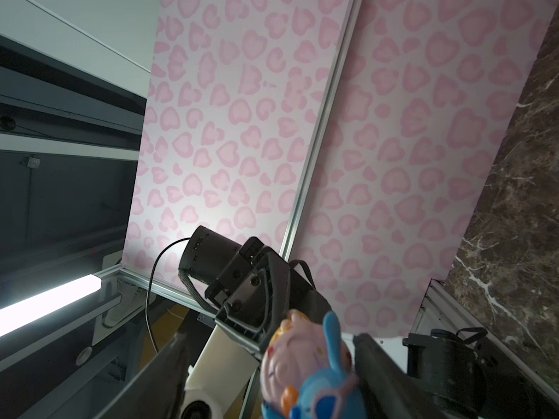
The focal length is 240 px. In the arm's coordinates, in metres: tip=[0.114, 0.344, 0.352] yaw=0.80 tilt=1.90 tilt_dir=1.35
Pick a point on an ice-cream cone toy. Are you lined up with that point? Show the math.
Ice-cream cone toy: pixel (303, 366)
Where the gripper would land, going straight down: (270, 348)
Error right in the image ≈ -0.002 m
Error up in the image ≈ -0.016 m
Image right, in the arm's axes = (cos(yaw), sin(yaw)) = (cos(0.80), sin(0.80)) = (0.697, 0.717)
Image up, in the arm's axes = (-sin(yaw), cos(yaw)) = (-0.717, 0.697)
Move = error right × image right + error up × image up = -0.002 × (0.697, 0.717) + (-0.016) × (-0.717, 0.697) = (0.010, -0.013) m
New position = tip + move = (0.114, 0.344) + (0.010, -0.013) = (0.124, 0.331) m
Length of the move = √(0.010² + (-0.013)²) = 0.016 m
Lined up (within 0.02 m)? 0.016 < 0.02, so yes
